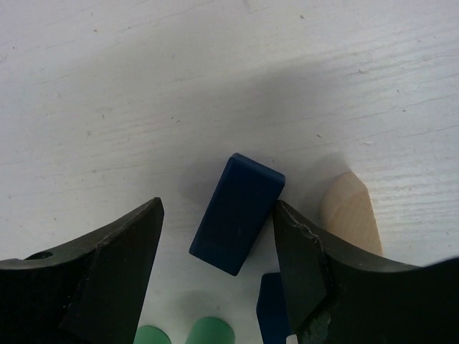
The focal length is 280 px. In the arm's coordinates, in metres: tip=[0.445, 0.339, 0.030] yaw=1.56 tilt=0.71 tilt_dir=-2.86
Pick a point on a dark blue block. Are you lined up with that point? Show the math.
Dark blue block: pixel (249, 188)
Where the gripper would land if lowered vertically: (217, 207)
Offset right in the picture ~ 0.018 m
Offset up in the picture ~ 0.013 m
Picture right, in the arm's axes = (cos(yaw), sin(yaw)) = (cos(1.56), sin(1.56)) = (0.011, 1.000)
Picture up, in the arm's axes = (-sin(yaw), cos(yaw)) = (-1.000, 0.011)
Move = offset right * picture right + offset up * picture up = 0.018 * (0.011, 1.000) + 0.013 * (-1.000, 0.011) = (-0.013, 0.018) m
Target = tip + move = (0.445, 0.339) + (-0.013, 0.018) = (0.432, 0.357) m
Distance to move = sqrt((-0.013)**2 + 0.018**2) = 0.022 m
Lined up (within 0.02 m)? 0.022 >= 0.02, so no
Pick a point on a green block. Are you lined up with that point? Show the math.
Green block: pixel (209, 330)
Where the gripper would land if lowered vertically: (217, 207)
Offset right in the picture ~ -0.006 m
Offset up in the picture ~ -0.080 m
Picture right, in the arm's axes = (cos(yaw), sin(yaw)) = (cos(1.56), sin(1.56)) = (0.011, 1.000)
Picture up, in the arm's axes = (-sin(yaw), cos(yaw)) = (-1.000, 0.011)
Move = offset right * picture right + offset up * picture up = -0.006 * (0.011, 1.000) + (-0.080) * (-1.000, 0.011) = (0.080, -0.007) m
Target = tip + move = (0.445, 0.339) + (0.080, -0.007) = (0.525, 0.332) m
Distance to move = sqrt(0.080**2 + (-0.007)**2) = 0.080 m
Lined up (within 0.02 m)? 0.080 >= 0.02, so no
